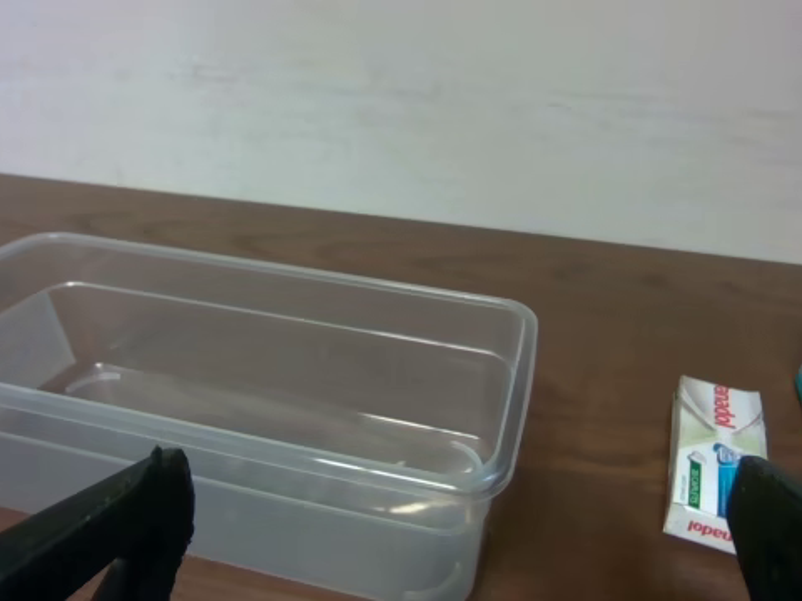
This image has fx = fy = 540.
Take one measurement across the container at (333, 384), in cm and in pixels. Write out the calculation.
Real size ~ 15.8 cm
Edges: (195, 553), (241, 259)
Apparent size = sqrt((241 - 195)**2 + (553 - 259)**2) = 298 px
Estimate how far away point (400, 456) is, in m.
0.326
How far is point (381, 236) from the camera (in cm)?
59.4
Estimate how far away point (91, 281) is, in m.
0.347
